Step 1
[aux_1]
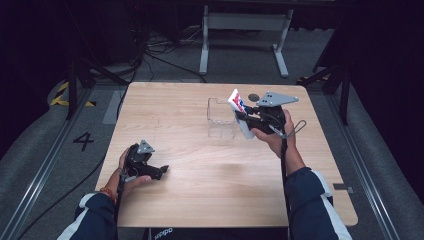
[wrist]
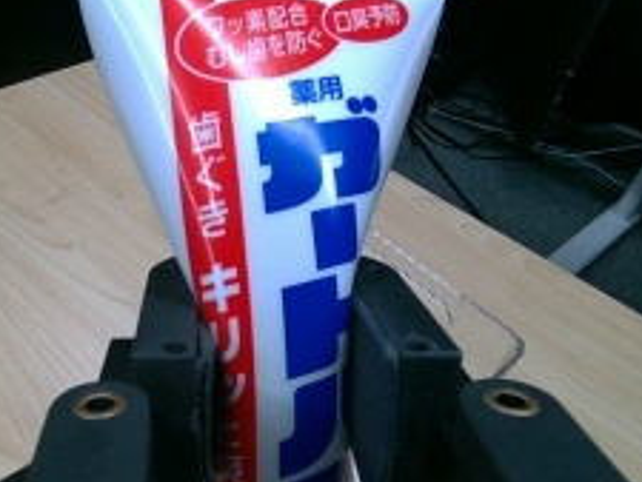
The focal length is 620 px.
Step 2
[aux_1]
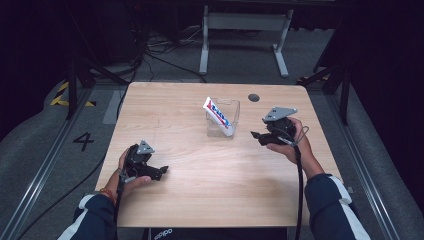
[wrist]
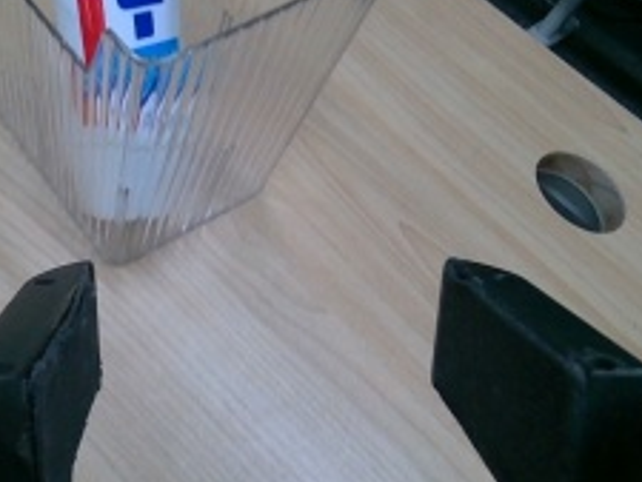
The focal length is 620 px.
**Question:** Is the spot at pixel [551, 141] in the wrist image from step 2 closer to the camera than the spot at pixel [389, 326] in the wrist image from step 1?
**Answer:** No.

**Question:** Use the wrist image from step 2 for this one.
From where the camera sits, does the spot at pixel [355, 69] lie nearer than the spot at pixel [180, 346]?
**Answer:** No.

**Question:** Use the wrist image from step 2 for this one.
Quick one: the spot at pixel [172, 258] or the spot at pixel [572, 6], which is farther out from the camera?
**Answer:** The spot at pixel [572, 6].

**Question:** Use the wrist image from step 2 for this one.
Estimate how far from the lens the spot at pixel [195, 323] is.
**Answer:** 22.3 cm.

